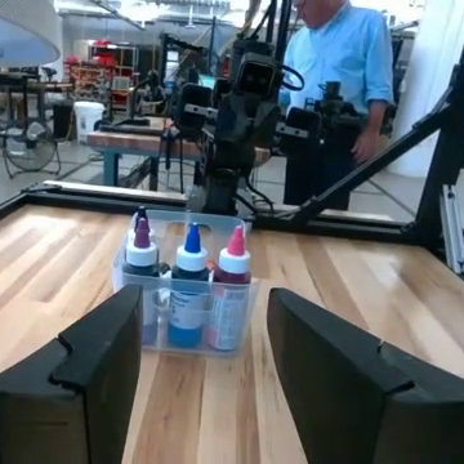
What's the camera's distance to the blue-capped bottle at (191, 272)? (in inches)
Approximately 14 in

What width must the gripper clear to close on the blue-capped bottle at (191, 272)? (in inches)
Approximately 1 in

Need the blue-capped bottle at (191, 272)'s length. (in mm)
Approximately 112 mm

